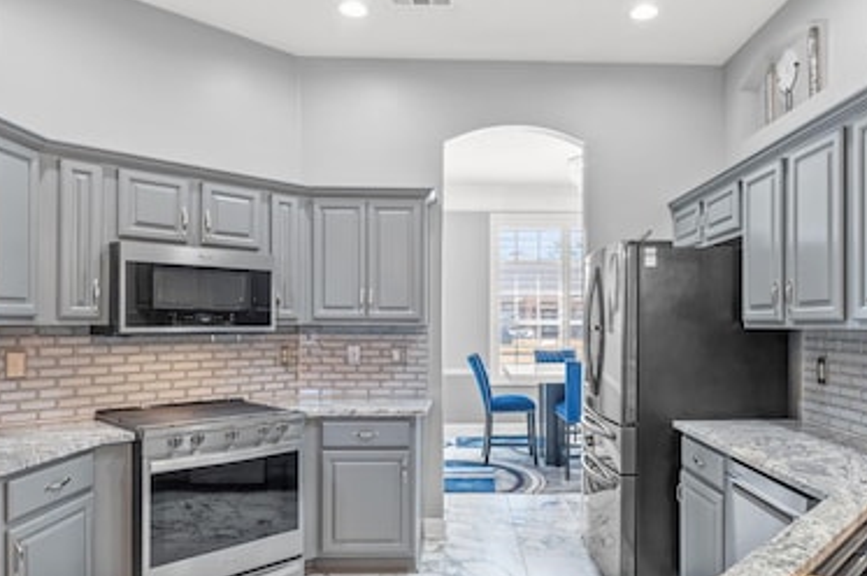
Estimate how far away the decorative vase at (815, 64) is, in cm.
318.4
